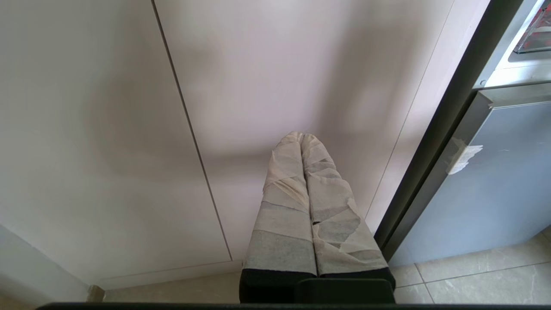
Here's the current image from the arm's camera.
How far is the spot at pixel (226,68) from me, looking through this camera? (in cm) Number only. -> 46.3
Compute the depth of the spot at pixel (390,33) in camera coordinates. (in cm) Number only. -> 46.3
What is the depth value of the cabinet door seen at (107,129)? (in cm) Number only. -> 50.8
